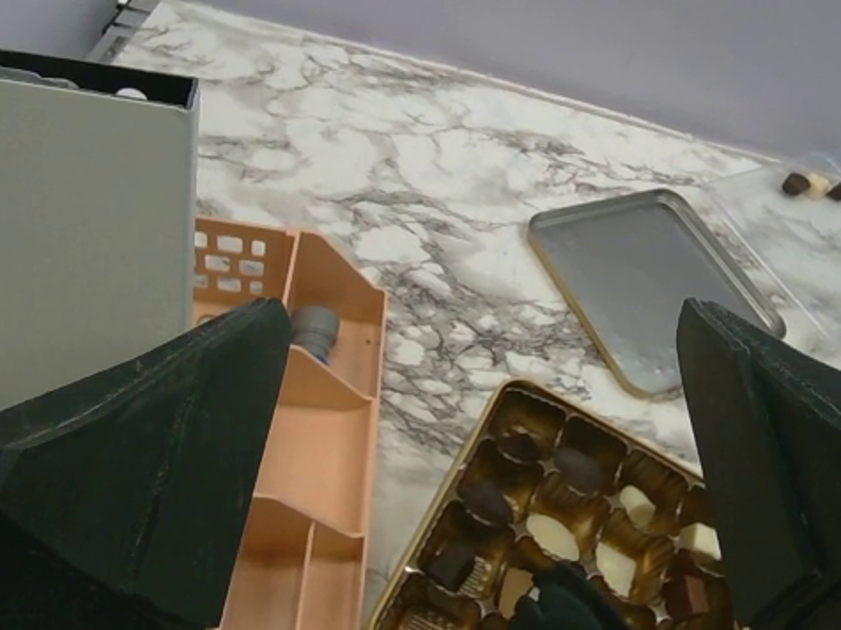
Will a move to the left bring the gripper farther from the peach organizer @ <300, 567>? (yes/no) No
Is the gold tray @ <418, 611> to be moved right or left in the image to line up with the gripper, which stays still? Right
